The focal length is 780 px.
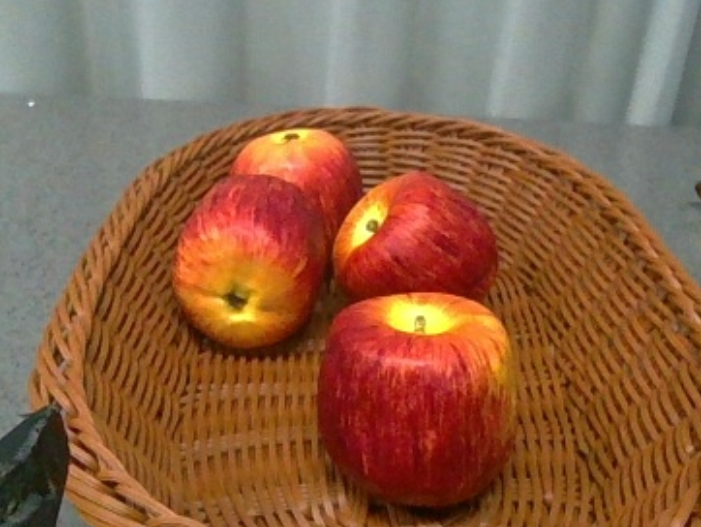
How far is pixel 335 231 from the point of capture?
361 millimetres

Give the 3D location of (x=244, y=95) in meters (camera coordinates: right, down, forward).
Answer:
(-0.097, -0.153, 0.700)

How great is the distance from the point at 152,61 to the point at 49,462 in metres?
0.611

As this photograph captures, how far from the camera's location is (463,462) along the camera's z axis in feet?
0.792

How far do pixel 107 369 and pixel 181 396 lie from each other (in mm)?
46

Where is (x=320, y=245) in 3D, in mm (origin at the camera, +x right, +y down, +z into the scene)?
(-13, -8, 329)

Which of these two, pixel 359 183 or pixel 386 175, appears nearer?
pixel 359 183

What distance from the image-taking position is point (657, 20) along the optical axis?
63.0cm

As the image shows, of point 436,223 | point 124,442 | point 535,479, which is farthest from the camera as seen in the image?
point 436,223

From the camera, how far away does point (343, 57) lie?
0.642 metres

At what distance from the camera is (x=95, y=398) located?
0.790ft

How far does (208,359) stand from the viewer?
32.9cm

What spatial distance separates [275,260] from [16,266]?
182 millimetres

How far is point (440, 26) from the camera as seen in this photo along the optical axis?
26.07 inches

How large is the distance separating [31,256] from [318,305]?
0.566 feet

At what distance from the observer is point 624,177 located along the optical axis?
56.9 centimetres

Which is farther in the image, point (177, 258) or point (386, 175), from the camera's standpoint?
point (386, 175)

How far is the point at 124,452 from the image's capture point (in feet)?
0.778

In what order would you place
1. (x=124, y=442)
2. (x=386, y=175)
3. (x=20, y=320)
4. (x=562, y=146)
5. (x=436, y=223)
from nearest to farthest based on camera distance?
(x=124, y=442)
(x=436, y=223)
(x=20, y=320)
(x=386, y=175)
(x=562, y=146)

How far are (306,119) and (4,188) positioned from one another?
8.23 inches

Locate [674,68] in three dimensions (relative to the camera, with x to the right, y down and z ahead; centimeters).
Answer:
(26.5, -16.0, 64.6)

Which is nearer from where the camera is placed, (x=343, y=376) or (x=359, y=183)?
(x=343, y=376)

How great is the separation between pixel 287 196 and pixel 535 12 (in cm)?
38.7
